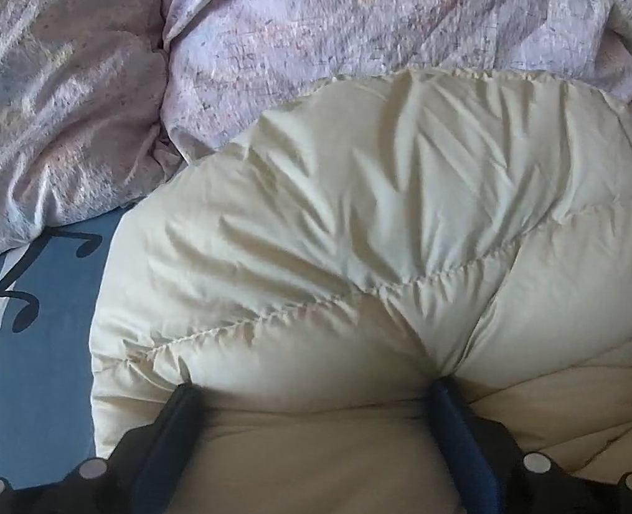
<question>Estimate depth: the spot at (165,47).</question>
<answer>approximately 26.2 cm</answer>
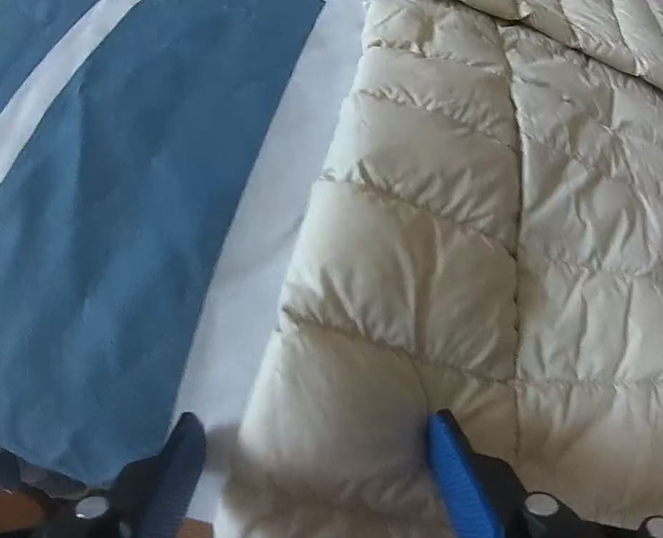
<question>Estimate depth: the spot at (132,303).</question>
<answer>approximately 13.3 cm</answer>
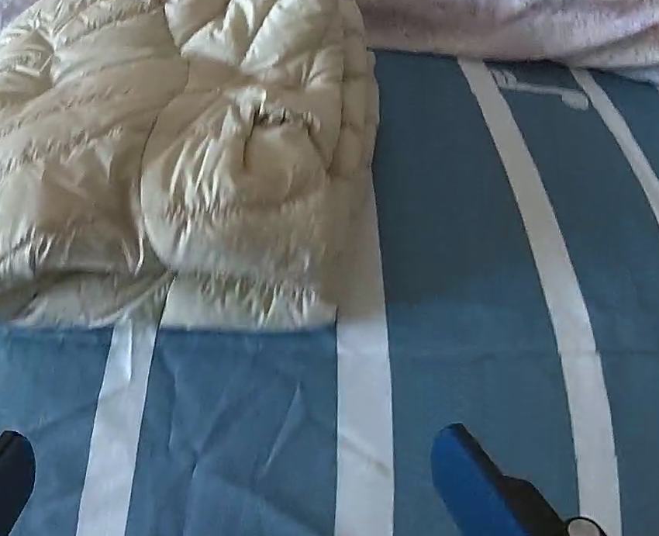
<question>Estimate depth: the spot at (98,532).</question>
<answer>approximately 19.0 cm</answer>
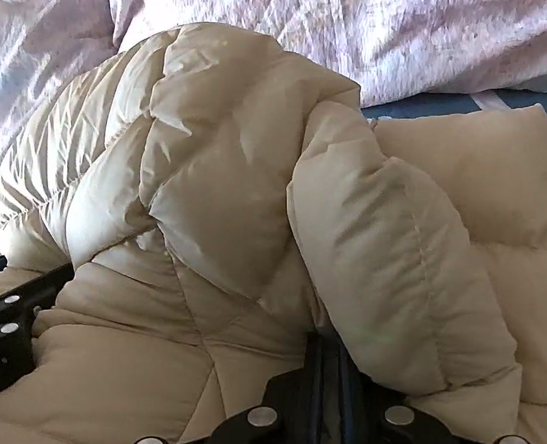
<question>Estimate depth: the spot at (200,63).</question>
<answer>approximately 11.0 cm</answer>
